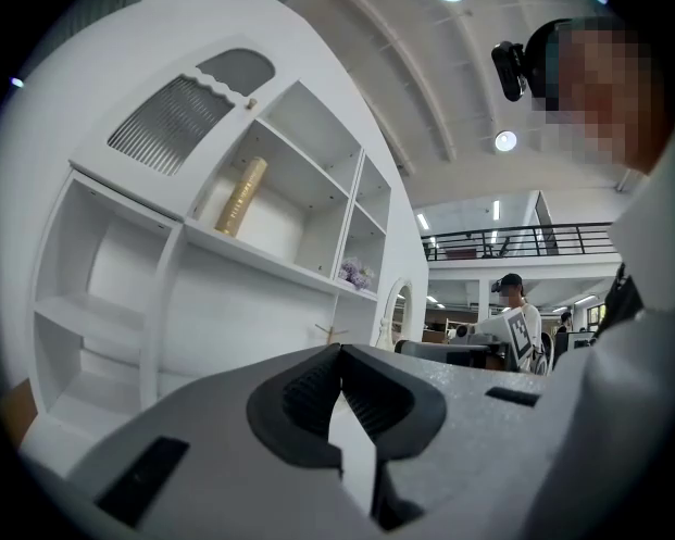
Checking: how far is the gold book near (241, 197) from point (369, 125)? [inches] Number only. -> 60.9
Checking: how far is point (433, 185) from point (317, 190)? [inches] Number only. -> 224.2
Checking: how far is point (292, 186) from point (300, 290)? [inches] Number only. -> 16.6
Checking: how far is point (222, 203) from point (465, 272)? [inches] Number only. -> 179.7
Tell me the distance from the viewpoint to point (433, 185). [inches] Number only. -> 179.4
